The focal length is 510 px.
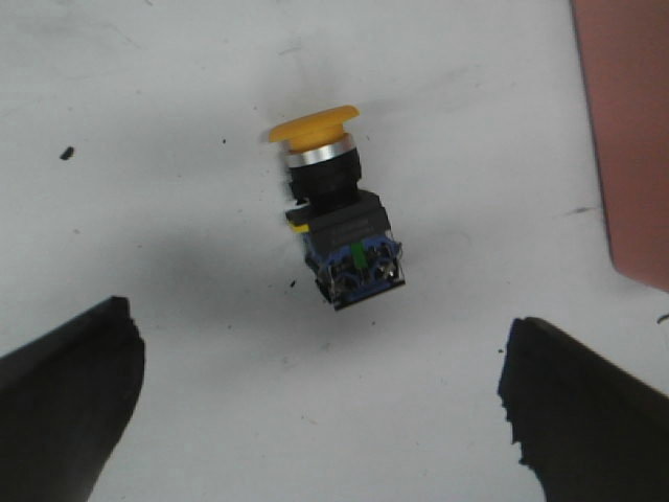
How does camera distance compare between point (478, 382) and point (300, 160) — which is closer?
point (300, 160)

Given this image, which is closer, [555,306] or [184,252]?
[184,252]

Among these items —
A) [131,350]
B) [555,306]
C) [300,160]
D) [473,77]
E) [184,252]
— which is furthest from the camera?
[555,306]

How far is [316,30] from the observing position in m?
0.219

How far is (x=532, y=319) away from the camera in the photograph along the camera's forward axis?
9.9 centimetres

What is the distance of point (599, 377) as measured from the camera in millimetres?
79

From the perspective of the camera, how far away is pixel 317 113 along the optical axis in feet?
0.662

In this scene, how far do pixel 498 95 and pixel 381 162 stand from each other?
0.065 m

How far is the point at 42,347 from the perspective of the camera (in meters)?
0.079

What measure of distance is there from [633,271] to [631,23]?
0.371 feet

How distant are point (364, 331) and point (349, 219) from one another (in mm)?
64

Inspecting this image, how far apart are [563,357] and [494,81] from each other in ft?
0.590

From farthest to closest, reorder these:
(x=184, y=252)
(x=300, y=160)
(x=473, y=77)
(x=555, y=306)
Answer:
(x=555, y=306) > (x=473, y=77) > (x=184, y=252) > (x=300, y=160)

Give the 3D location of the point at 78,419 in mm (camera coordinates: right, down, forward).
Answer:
(-41, 31, 83)

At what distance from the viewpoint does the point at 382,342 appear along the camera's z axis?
23.8 centimetres

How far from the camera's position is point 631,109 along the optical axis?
22.6 centimetres

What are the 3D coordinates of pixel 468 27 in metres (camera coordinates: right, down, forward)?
(0.061, -0.091, 0.234)

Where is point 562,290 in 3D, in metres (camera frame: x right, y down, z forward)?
(0.113, 0.031, 0.257)

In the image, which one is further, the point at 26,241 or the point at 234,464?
the point at 234,464

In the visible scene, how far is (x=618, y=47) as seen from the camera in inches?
8.82

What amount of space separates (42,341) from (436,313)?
18.9 centimetres

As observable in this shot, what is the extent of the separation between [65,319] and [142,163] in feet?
0.227

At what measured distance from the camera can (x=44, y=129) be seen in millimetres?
198
